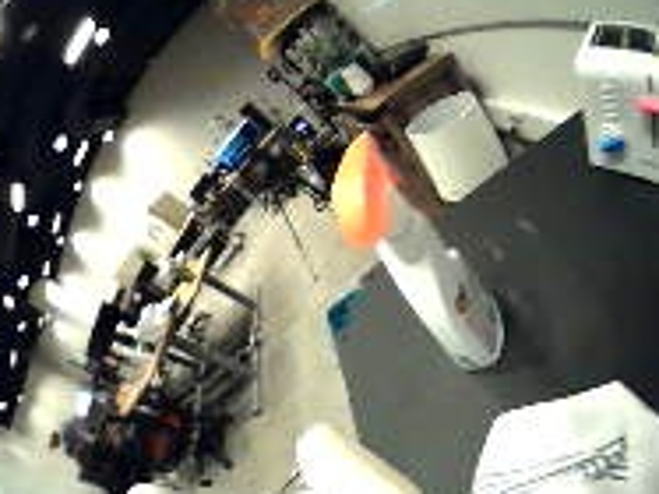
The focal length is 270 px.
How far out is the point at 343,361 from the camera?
435mm

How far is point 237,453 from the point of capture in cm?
149.3

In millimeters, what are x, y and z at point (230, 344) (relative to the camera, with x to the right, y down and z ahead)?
(-1028, 957, 2531)

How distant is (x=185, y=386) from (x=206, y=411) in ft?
3.068

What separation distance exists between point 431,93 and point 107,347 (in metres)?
2.557

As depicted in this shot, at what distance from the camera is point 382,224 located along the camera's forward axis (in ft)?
0.540

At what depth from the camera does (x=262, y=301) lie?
8.458 feet

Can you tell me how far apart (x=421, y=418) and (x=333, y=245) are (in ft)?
6.636

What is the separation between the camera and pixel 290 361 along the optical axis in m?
1.726

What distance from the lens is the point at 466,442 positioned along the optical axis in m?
0.226

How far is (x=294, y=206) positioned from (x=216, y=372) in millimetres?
2258

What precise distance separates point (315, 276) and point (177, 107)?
4.999 m

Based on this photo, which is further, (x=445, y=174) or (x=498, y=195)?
(x=445, y=174)

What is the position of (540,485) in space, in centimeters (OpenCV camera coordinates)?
(19.6, 20.2, 13.3)

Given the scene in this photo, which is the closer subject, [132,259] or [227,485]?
[227,485]

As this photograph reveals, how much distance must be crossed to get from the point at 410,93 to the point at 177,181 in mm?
5690

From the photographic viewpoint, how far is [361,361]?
0.408m

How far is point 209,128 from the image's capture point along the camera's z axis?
16.686 feet

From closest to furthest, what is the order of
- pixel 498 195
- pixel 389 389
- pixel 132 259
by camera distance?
pixel 389 389, pixel 498 195, pixel 132 259

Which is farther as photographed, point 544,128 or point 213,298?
point 213,298

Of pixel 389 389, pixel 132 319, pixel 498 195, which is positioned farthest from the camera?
pixel 132 319

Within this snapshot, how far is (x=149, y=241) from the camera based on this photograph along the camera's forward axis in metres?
5.446

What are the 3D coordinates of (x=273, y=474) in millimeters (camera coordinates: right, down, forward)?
(-355, 1315, 1194)
